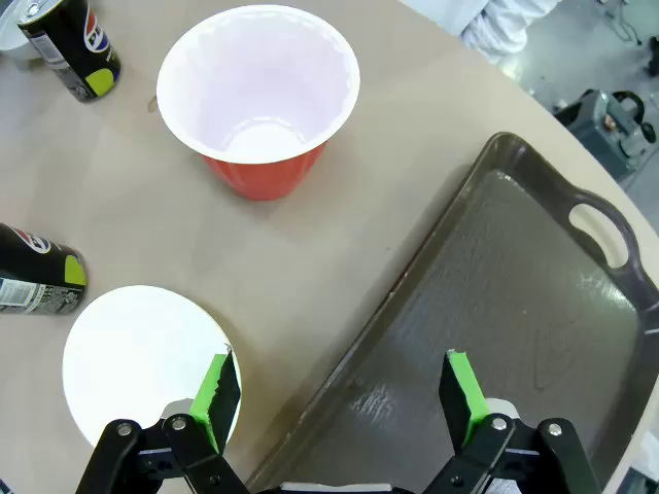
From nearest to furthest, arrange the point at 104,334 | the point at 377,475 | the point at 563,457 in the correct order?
the point at 563,457 < the point at 104,334 < the point at 377,475

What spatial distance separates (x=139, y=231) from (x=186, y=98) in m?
0.109

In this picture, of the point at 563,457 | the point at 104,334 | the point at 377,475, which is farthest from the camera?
the point at 377,475

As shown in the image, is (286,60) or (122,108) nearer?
(286,60)

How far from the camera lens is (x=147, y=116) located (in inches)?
10.12

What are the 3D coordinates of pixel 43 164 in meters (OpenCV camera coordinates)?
(-0.244, -0.077, 0.239)

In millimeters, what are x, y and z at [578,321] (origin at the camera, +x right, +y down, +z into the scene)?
(212, 58, 274)

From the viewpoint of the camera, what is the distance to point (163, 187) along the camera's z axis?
0.250 m

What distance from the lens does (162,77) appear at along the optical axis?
152 millimetres

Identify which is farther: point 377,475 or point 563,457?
point 377,475

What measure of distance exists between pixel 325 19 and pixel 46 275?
0.303 m

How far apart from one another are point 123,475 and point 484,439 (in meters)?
0.096

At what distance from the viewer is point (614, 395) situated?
0.888 ft

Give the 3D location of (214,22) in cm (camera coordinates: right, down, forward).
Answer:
(-6.4, -12.4, 16.5)

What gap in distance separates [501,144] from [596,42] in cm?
207.9

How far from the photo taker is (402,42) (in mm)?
299

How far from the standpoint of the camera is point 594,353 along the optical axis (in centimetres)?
27.3

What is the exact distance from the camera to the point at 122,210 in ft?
0.798

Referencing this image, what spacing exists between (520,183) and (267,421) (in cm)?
27.2

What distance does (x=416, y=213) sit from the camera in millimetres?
272

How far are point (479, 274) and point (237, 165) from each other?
0.644 ft

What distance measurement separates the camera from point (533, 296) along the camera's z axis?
271 millimetres

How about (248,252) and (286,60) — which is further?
(248,252)
